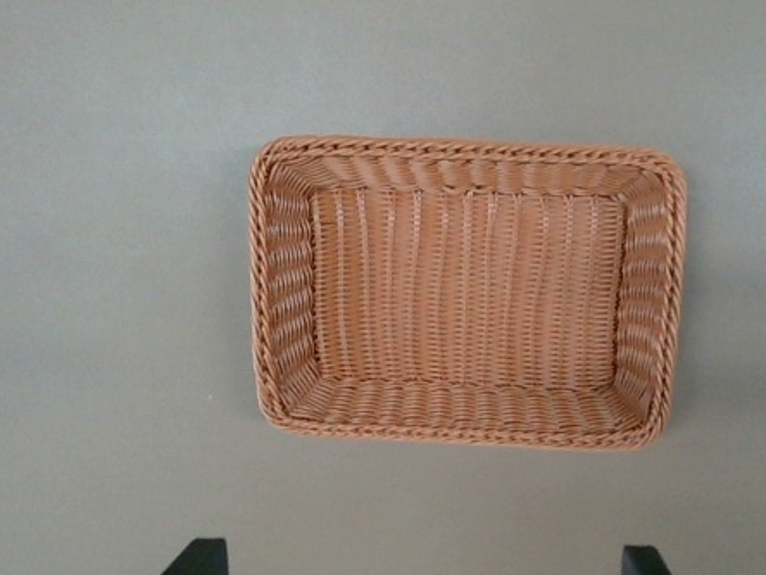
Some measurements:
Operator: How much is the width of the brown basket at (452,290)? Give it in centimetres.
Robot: 24.2 cm.
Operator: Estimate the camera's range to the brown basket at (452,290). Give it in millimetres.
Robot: 600 mm.
